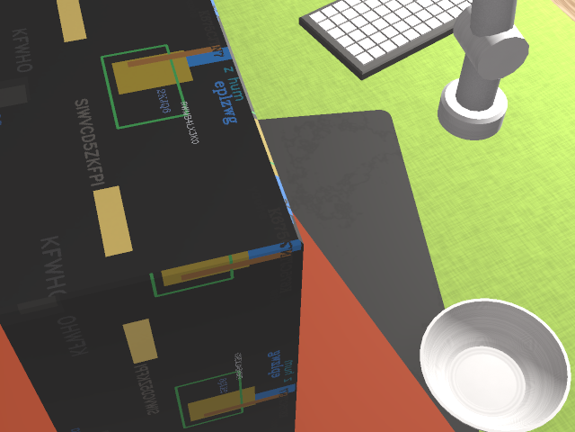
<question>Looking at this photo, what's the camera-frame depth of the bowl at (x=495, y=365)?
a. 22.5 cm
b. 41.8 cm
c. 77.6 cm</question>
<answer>c</answer>
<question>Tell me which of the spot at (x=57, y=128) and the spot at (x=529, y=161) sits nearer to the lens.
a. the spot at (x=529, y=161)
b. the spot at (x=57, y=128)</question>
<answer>b</answer>
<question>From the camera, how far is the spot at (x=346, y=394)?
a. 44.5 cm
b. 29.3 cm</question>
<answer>a</answer>
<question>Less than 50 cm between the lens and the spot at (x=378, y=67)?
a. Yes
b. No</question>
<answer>b</answer>
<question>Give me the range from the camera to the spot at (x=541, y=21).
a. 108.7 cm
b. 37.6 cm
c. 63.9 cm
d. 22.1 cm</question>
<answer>a</answer>
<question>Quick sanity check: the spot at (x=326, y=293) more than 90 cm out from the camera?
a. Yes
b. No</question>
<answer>b</answer>
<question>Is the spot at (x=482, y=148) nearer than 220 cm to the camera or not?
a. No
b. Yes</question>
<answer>b</answer>
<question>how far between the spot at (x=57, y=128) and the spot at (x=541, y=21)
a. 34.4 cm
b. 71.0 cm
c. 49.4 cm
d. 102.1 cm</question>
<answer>d</answer>
